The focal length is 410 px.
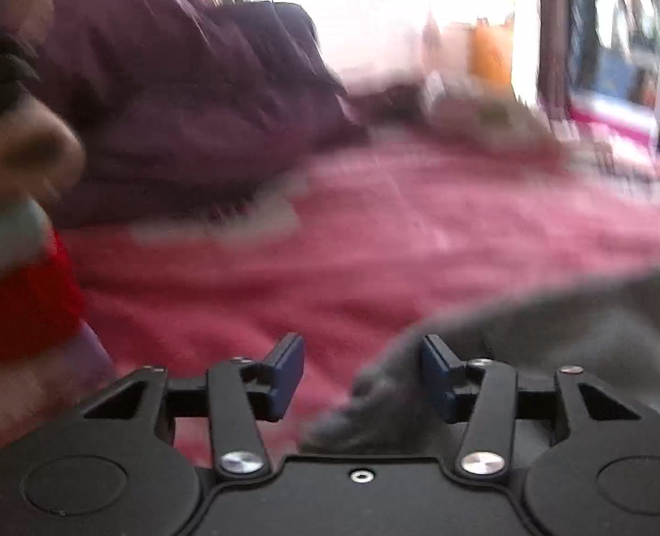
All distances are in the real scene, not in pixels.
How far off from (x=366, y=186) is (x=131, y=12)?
0.351 m

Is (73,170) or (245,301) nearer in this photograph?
(73,170)

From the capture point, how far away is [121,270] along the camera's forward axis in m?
0.305

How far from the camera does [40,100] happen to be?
0.319m

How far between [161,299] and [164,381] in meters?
0.203

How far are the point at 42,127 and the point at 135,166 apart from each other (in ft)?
0.835

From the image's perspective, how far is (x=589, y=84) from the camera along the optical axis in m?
1.625

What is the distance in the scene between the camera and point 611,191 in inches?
17.34

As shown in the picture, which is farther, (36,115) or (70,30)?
(70,30)

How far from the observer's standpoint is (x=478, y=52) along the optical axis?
2925 millimetres

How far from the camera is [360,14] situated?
281.4 cm

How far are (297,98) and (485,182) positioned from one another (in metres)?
0.263

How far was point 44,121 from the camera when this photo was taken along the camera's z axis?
13.9 centimetres

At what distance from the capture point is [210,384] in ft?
0.303

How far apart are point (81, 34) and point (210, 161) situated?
0.215 m

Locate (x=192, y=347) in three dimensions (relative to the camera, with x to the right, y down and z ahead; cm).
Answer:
(-8.3, 4.7, 23.0)

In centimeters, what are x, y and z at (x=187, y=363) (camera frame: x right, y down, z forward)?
(-8.2, 5.5, 21.9)

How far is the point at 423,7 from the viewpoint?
9.191 feet

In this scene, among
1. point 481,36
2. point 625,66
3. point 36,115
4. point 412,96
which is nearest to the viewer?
point 36,115

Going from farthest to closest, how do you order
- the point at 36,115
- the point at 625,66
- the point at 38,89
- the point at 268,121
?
the point at 625,66
the point at 268,121
the point at 38,89
the point at 36,115

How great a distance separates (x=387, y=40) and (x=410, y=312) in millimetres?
3315

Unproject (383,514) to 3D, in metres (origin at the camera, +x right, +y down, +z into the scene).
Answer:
(0.007, 0.035, 0.049)
